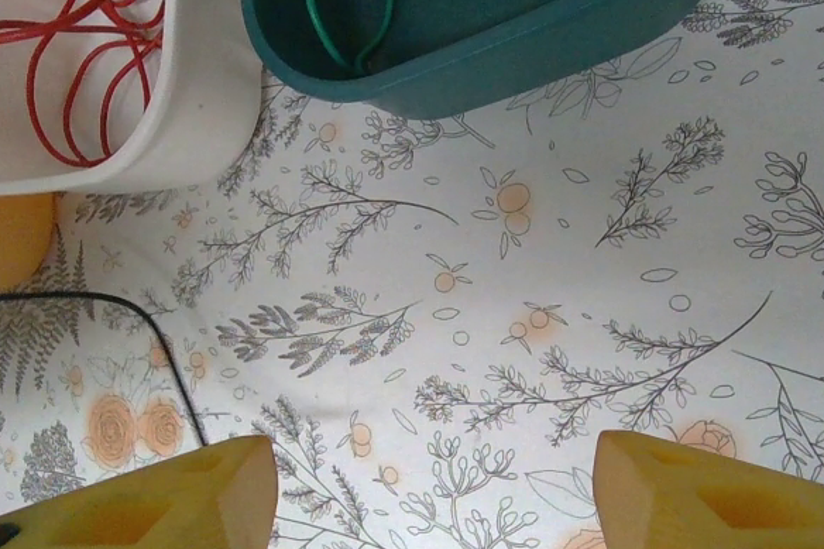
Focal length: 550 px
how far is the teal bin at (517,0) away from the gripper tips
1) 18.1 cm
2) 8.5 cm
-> 1
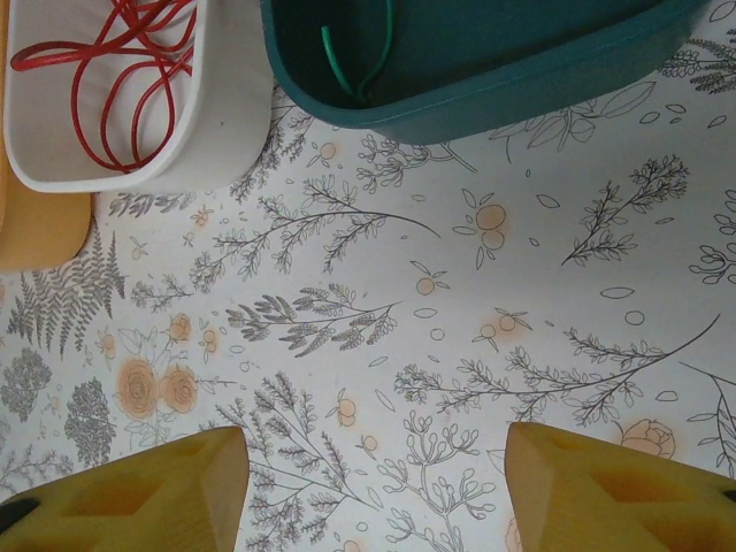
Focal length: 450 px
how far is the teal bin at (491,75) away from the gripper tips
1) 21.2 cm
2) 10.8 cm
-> 2
